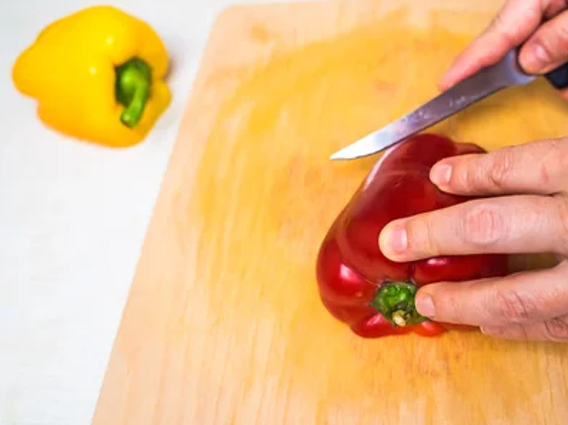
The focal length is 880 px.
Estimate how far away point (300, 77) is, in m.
0.494
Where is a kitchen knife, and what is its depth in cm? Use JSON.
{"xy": [505, 80], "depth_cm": 45.1}
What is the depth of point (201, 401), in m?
0.399
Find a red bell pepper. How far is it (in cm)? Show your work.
Location: (361, 254)
Edge pixels: (364, 337), (428, 133)
Apparent size = √((428 - 364)² + (337 - 133)²) = 214 px
Physical size ≈ 9.8 cm
Distance = focal length × physical size / apparent size = 880 × 9.8 / 214 = 40.3 cm
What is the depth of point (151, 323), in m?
0.420
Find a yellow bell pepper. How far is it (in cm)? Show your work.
Location: (96, 76)
Edge pixels: (19, 56), (170, 96)
Apparent size = √((170 - 19)² + (96 - 56)²) = 156 px
Physical size ≈ 8.5 cm
Distance = focal length × physical size / apparent size = 880 × 8.5 / 156 = 47.9 cm
